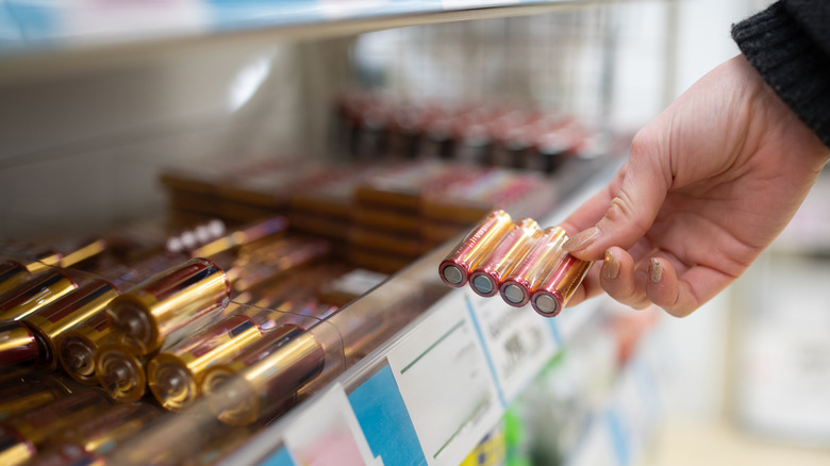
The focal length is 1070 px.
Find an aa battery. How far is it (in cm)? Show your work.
Position in the image: (168, 304)
Edge pixels: (116, 332), (225, 273)
Size in pixels = √((225 − 116)² + (332 − 273)²) = 124 px
True size ≈ 4.3 cm
Depth = focal length × true size / size in pixels = 1070 × 4.3 / 124 = 37.1 cm
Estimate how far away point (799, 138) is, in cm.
44.9
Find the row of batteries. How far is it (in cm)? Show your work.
Position in the image: (516, 264)
Edge pixels: (450, 252), (584, 277)
Size in pixels = √((584 − 450)² + (277 − 252)²) = 136 px
True size ≈ 5.3 cm
Depth = focal length × true size / size in pixels = 1070 × 5.3 / 136 = 41.7 cm
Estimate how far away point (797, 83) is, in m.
0.429
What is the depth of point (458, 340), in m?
0.462
